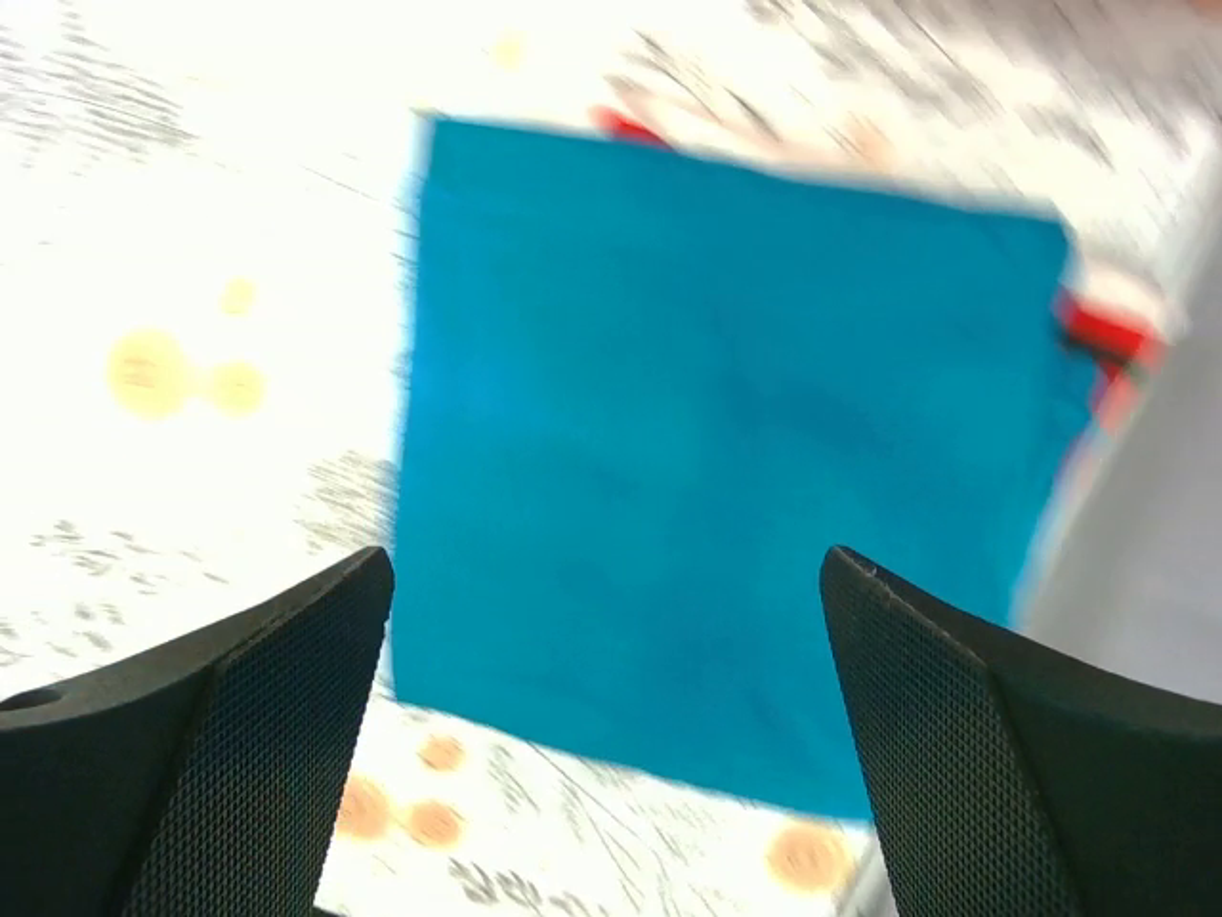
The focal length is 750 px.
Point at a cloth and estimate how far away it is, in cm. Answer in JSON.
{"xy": [697, 373], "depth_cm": 26.9}
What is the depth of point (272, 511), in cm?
33.0
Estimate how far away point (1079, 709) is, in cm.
7.1
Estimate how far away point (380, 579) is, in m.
0.142
